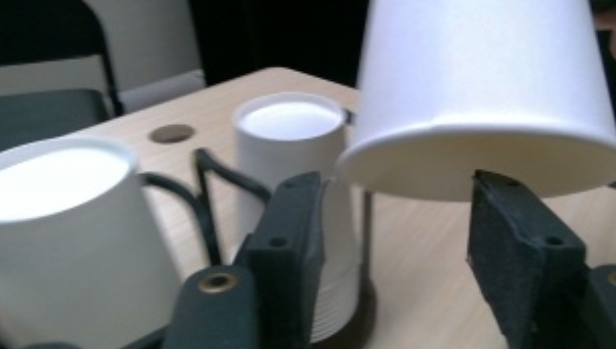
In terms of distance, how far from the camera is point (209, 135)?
0.516 m

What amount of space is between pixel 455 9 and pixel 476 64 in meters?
0.017

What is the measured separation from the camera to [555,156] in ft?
0.310

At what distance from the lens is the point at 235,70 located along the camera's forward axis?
1.544 meters

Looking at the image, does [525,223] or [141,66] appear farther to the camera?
[141,66]

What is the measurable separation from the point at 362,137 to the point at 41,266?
111 millimetres

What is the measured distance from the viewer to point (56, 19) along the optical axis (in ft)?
2.786

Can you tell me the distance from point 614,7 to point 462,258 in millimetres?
215

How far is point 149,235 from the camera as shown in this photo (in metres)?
0.176

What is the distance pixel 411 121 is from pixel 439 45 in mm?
20

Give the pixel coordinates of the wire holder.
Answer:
(204,164)

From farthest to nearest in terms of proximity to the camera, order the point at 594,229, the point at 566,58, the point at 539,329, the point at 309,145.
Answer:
the point at 594,229
the point at 309,145
the point at 566,58
the point at 539,329

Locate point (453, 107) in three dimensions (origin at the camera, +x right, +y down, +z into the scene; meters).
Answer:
(0.032, -0.015, 0.094)

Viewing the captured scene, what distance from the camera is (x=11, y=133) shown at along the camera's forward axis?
101.0cm

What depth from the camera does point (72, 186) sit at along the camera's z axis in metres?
0.158

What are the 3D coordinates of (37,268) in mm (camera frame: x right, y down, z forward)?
(-85, 30, 149)

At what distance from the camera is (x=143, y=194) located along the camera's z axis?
174 millimetres

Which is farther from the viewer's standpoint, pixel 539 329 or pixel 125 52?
pixel 125 52
